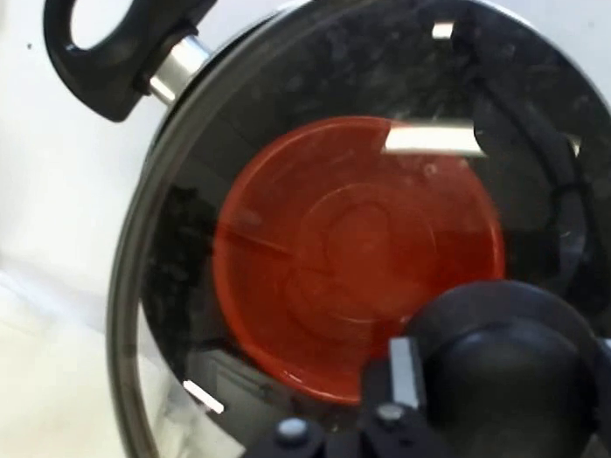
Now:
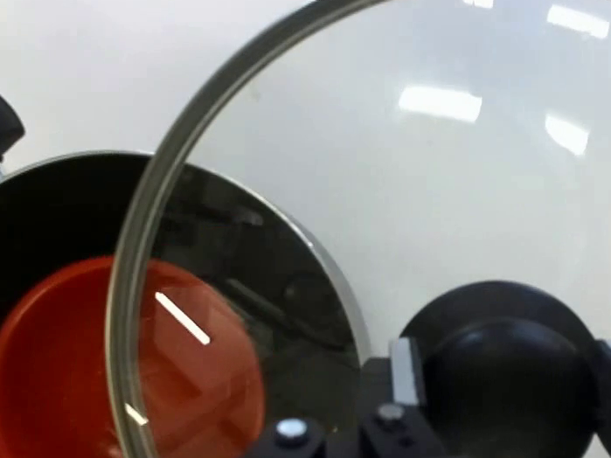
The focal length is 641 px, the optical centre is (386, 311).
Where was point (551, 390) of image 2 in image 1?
moved
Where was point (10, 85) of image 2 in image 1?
out of view
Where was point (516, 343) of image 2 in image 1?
moved
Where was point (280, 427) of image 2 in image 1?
on the gripper
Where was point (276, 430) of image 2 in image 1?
on the gripper
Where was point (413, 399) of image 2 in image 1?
on the gripper
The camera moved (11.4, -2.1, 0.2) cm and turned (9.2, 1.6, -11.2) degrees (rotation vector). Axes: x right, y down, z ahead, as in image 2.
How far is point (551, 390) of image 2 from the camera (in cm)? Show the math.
Same point in image 1: it moved, so can't triangulate
Depth ≈ 15.5 cm
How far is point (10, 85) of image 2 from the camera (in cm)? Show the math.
Same point in image 1: out of view, so can't triangulate
Depth ≈ 41.4 cm
